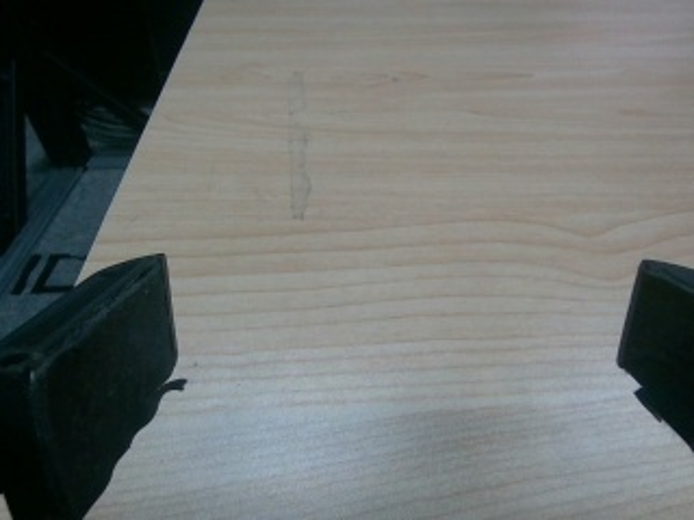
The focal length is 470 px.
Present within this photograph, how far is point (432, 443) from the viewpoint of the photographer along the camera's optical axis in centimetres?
13.0

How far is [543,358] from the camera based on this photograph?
150mm

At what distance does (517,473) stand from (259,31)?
0.354m

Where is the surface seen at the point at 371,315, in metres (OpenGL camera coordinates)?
(0.009, -0.019, -0.162)

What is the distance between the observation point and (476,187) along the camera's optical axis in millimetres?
218

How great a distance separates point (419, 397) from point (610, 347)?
0.222ft

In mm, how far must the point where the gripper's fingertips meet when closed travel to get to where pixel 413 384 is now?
43

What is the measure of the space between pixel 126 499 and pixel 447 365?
9.6 cm

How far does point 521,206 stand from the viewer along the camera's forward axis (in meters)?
0.207

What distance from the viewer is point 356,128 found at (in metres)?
0.255

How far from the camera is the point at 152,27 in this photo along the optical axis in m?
1.319

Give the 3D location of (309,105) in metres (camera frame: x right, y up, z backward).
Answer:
(-0.022, 0.090, -0.275)

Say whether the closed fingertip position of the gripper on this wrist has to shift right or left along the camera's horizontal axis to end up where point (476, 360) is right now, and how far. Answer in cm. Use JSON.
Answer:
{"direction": "right", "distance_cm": 3.0}

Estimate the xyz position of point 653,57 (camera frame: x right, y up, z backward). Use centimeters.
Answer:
(22.7, 15.0, -34.3)

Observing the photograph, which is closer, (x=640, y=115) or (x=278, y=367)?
(x=278, y=367)

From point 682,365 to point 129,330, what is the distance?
90 millimetres

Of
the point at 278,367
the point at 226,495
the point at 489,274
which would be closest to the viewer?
the point at 226,495

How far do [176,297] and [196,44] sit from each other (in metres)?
0.249

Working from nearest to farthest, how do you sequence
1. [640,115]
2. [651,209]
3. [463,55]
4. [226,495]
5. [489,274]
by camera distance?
[226,495] → [489,274] → [651,209] → [640,115] → [463,55]

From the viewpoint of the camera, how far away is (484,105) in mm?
279

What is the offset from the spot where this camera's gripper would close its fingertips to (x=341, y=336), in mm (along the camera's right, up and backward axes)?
(-13, -18, -42)

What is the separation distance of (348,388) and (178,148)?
160 mm

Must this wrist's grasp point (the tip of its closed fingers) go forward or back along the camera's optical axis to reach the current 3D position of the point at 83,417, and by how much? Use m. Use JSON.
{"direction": "back", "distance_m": 0.051}

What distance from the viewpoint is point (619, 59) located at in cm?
33.6

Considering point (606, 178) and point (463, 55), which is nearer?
point (606, 178)

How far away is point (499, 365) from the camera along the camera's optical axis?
5.83 inches

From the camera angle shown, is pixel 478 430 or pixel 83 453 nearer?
pixel 83 453
